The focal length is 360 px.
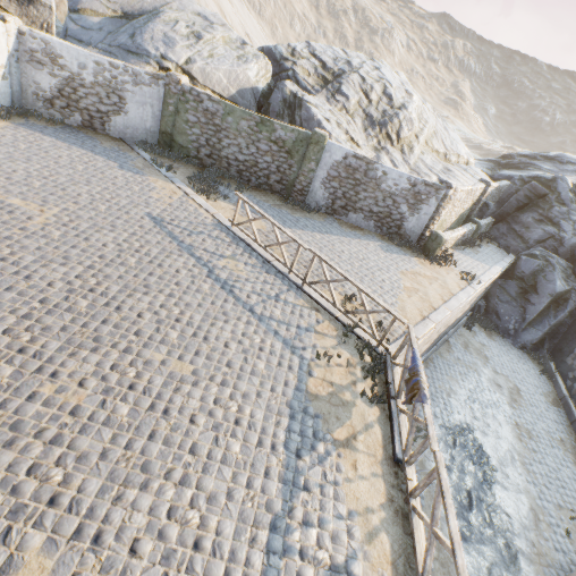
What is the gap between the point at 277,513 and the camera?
5.73 metres

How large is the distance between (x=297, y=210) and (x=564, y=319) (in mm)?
15289

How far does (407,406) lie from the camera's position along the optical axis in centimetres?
1312

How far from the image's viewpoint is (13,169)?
11294mm

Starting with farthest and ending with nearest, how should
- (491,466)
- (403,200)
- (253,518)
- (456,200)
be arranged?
1. (456,200)
2. (403,200)
3. (491,466)
4. (253,518)

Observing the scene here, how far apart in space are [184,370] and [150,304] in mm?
2043

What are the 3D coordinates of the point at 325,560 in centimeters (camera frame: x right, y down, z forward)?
(57, 400, 540)

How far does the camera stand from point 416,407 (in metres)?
7.30

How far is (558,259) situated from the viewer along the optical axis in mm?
18896

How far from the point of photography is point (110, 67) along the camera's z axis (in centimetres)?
1448

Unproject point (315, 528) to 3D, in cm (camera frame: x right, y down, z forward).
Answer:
(44, 373, 571)

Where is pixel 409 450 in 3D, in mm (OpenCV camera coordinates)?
(2390, 3164, 7065)

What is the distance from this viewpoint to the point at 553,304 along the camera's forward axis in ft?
62.0

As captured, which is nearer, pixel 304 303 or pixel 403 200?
pixel 304 303

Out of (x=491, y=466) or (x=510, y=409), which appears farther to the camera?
(x=510, y=409)

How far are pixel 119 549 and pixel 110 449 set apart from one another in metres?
1.39

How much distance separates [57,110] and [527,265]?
936 inches

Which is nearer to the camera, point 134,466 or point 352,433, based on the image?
point 134,466

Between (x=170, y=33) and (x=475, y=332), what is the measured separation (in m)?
20.9

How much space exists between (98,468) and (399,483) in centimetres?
512

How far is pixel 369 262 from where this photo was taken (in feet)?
45.8

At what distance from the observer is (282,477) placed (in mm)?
6197

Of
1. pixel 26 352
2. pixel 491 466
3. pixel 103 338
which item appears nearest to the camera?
pixel 26 352
